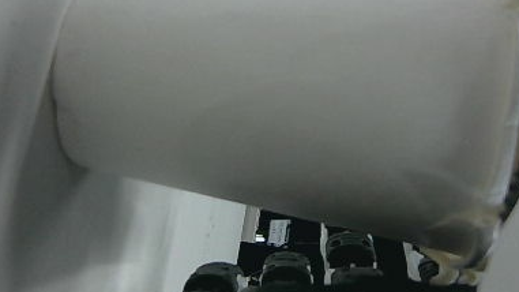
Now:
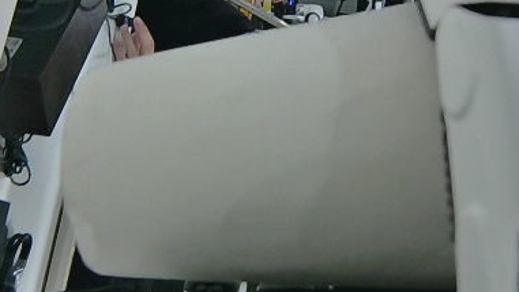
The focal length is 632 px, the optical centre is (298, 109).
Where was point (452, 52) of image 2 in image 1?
moved
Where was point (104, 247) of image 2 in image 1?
moved
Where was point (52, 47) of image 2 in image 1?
hidden
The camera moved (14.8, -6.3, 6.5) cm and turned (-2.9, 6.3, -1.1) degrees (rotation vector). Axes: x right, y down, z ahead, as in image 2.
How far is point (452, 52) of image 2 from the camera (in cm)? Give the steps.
In image 1: it moved, so can't triangulate
Depth: about 8.2 cm
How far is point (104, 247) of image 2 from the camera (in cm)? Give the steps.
In image 1: it moved, so can't triangulate
Depth: about 11.4 cm
